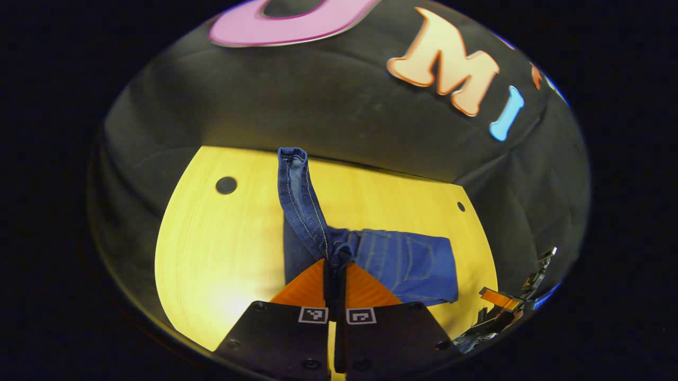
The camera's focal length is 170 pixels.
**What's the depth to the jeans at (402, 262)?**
312 millimetres

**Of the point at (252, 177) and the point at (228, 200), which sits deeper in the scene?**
the point at (252, 177)

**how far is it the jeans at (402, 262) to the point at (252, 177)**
407 millimetres

